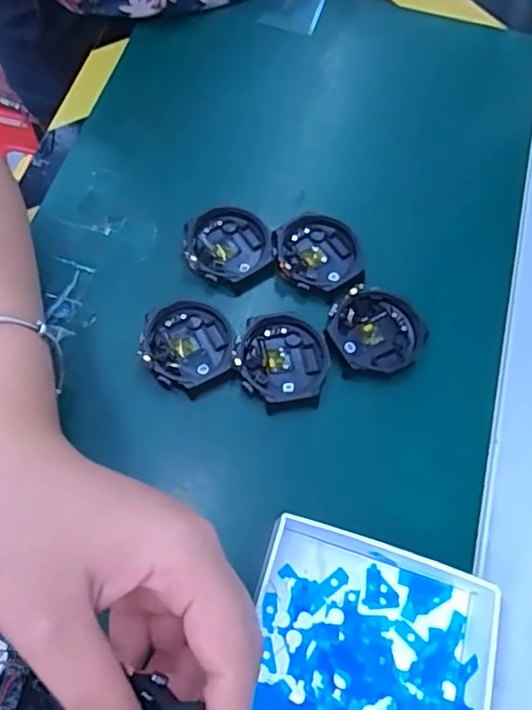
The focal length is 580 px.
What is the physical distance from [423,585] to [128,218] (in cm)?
25.6

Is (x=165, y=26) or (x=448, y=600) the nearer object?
(x=448, y=600)

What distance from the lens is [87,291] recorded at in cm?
32.5

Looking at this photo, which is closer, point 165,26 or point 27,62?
point 165,26

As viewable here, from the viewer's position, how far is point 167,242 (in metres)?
0.348

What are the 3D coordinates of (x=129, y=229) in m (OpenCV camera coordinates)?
(-0.085, -0.077, 0.346)

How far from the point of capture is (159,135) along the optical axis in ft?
1.302

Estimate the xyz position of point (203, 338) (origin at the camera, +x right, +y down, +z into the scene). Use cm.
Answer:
(-3.6, -0.9, 32.0)

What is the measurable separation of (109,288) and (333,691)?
0.755 feet

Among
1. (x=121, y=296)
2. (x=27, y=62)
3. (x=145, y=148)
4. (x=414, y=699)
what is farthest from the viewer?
(x=27, y=62)

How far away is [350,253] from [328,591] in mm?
187

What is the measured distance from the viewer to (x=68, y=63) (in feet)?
1.973

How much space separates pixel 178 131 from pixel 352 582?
0.305 m

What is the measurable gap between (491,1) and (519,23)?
0.089 feet

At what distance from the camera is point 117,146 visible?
39.1 centimetres

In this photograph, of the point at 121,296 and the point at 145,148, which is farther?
the point at 145,148

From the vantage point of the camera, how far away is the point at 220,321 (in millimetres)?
323

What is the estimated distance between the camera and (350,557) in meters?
0.286

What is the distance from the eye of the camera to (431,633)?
277mm

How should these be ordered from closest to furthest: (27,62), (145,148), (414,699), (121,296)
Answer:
(414,699), (121,296), (145,148), (27,62)

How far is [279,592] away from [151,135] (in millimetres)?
302

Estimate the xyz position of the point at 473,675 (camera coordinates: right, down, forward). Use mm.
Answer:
(85, 135, 261)

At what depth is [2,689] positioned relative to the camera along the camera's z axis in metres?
0.231
